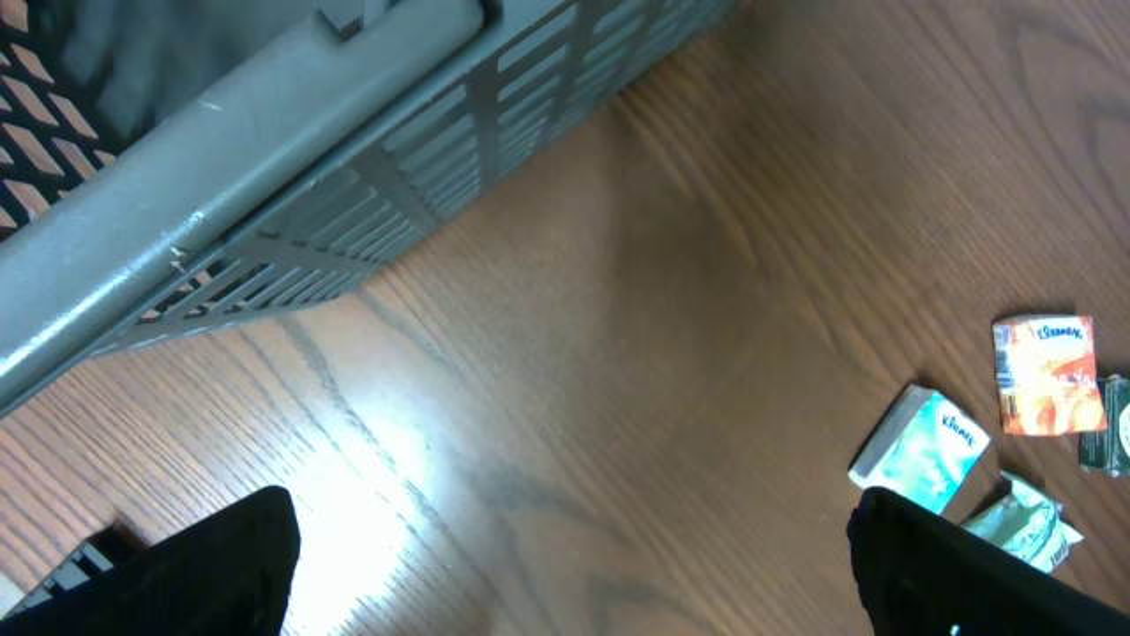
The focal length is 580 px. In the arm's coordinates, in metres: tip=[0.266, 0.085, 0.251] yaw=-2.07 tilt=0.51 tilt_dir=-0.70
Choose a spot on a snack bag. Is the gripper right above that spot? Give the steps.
Snack bag: at (1046, 343)
Where the gripper would land: (519, 392)
Offset right in the image ≈ 0.326 m
Offset up in the image ≈ 0.032 m
Image right, in the arm's axes = (cos(yaw), sin(yaw)) = (cos(-2.07), sin(-2.07)) = (-0.479, -0.878)
Image up, in the arm's axes = (-sin(yaw), cos(yaw)) = (0.878, -0.479)
Move = offset right · image right + offset up · image up = 0.326 · (-0.479, -0.878) + 0.032 · (0.878, -0.479) = (-0.128, -0.302) m
Goal = tip + move = (0.266, 0.085) + (-0.128, -0.302) = (0.138, -0.217) m
Length of the move = √((-0.128)² + (-0.302)²) = 0.328 m
Lined up (within 0.02 m)? 0.328 ≥ 0.02, so no
